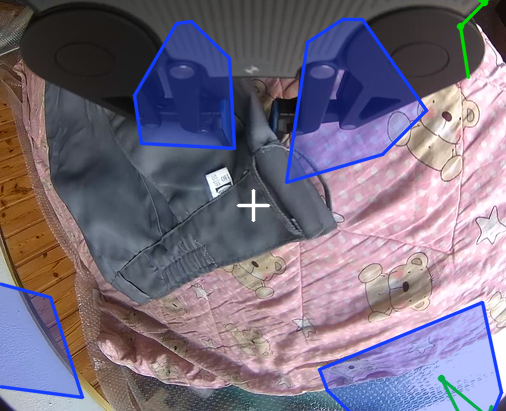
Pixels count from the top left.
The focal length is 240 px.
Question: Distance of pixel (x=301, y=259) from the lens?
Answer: Somewhere near 18.0 centimetres.

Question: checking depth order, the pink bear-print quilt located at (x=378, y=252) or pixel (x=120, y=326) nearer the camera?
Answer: the pink bear-print quilt located at (x=378, y=252)

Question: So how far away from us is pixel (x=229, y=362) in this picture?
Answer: The camera is 29.0 centimetres from pixel (x=229, y=362).

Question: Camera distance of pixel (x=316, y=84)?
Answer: Depth: 6.5 centimetres.

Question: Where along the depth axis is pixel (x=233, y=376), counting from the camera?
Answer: 27.2 centimetres.

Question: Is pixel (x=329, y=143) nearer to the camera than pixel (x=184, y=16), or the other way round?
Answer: Pixel (x=184, y=16) is the nearer one.

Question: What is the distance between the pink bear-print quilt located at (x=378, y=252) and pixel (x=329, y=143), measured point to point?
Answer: Around 8.4 centimetres.

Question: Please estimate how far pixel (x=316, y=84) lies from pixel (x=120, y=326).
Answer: That's roughly 57.9 centimetres.

